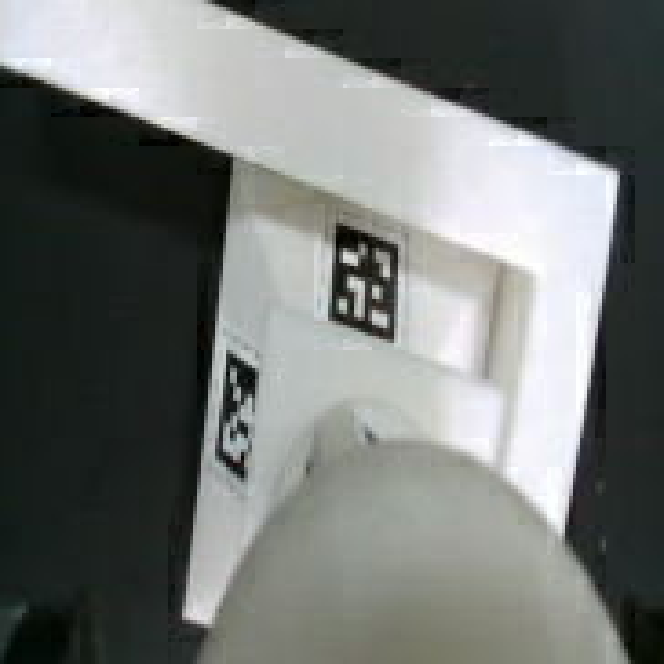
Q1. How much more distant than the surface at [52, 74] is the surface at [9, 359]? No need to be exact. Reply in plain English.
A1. About 0.03 m further away.

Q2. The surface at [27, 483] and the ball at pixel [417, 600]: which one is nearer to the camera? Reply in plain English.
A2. The ball at pixel [417, 600], I think.

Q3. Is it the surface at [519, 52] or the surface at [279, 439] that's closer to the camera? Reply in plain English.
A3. That's the surface at [279, 439].

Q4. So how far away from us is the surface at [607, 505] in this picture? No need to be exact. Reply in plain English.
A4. 0.20 m.

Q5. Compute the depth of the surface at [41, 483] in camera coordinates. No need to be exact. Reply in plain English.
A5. It's roughly 0.19 m from the lens.

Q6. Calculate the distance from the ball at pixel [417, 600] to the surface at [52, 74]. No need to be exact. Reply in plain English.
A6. Straight line: 0.13 m.

